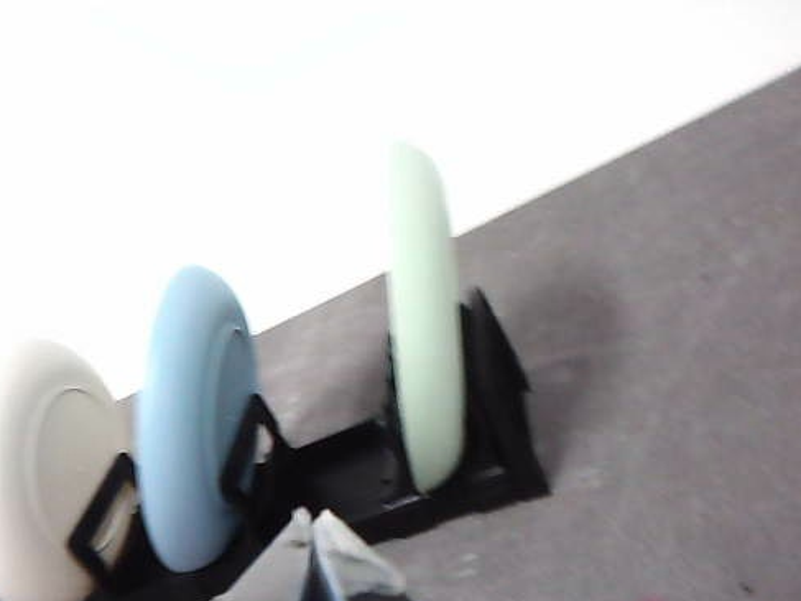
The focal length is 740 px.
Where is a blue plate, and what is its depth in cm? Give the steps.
Pixel: (199, 386)
Edge pixels: (175, 570), (212, 273)
Size in the image = √((212 - 175)² + (570 - 273)²) = 299 px
Real size ≈ 18.3 cm
Distance = focal length × real size / size in the image = 740 × 18.3 / 299 = 45.3 cm
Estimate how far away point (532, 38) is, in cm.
69.1
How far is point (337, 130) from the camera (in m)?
0.753
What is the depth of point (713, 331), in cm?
44.4
